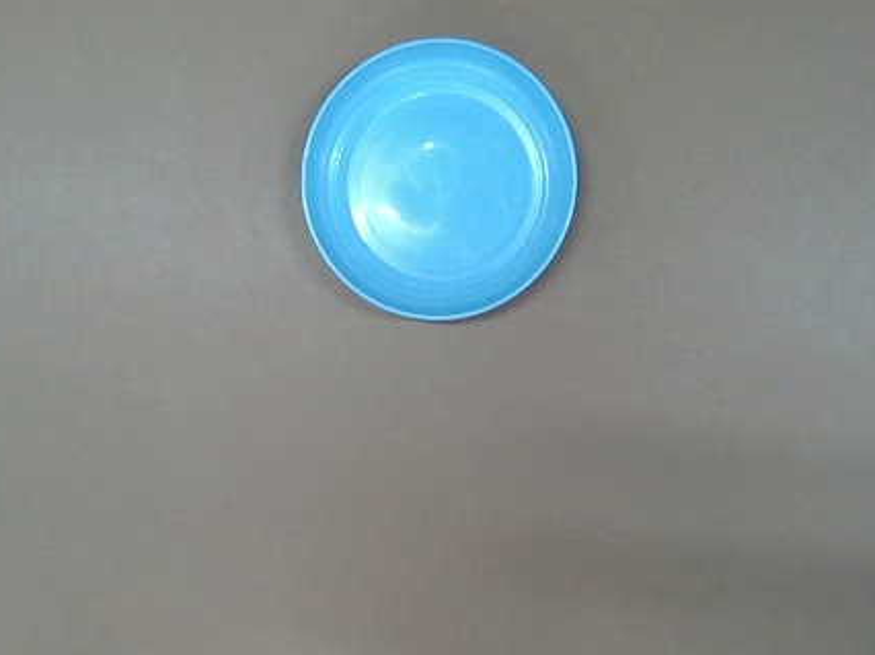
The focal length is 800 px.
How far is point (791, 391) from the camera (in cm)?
61.1
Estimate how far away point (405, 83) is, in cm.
58.1
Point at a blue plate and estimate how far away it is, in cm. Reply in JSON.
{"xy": [440, 179], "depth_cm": 59.4}
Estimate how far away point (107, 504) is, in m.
0.64
